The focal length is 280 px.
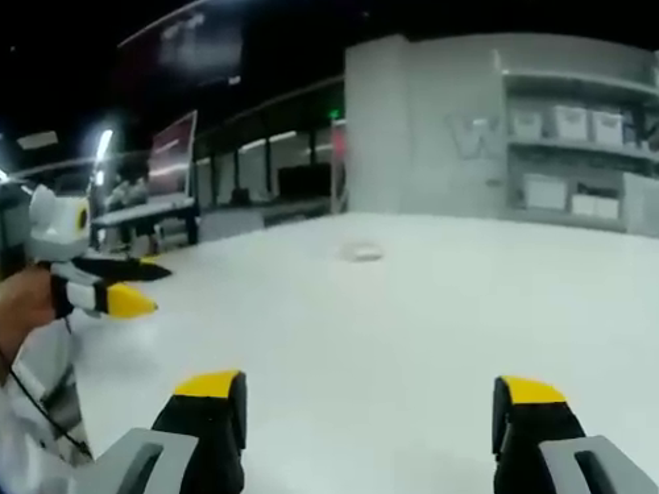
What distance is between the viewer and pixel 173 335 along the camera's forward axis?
0.26 m

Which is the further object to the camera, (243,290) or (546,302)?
(243,290)

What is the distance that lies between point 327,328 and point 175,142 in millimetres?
733

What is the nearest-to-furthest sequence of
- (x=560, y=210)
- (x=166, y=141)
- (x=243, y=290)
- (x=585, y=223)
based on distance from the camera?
1. (x=243, y=290)
2. (x=166, y=141)
3. (x=585, y=223)
4. (x=560, y=210)

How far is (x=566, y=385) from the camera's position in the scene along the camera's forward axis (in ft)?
0.44

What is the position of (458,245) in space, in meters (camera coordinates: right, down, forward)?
(0.298, -0.004, 0.600)

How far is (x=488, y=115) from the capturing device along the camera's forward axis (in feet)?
7.38

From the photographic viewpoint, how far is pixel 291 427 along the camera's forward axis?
0.489ft

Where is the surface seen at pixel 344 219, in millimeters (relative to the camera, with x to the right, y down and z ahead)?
(62, -113, 1134)

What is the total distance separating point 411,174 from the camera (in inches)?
108.53

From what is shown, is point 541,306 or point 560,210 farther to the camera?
point 560,210

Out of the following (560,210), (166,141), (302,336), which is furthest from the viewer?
(560,210)

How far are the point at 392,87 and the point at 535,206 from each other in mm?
1871

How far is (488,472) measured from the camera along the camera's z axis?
3.65 inches

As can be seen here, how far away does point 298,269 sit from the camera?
484 millimetres

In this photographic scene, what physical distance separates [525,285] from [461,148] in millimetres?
2627

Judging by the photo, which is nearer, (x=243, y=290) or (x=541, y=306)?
(x=541, y=306)

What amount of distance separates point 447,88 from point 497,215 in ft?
4.78

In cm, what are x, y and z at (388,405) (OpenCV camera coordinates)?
(3.7, 10.7, 16.4)

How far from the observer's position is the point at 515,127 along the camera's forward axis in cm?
173.7

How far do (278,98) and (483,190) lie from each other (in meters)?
3.44

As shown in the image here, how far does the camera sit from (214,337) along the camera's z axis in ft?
0.86

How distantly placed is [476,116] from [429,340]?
2877 mm
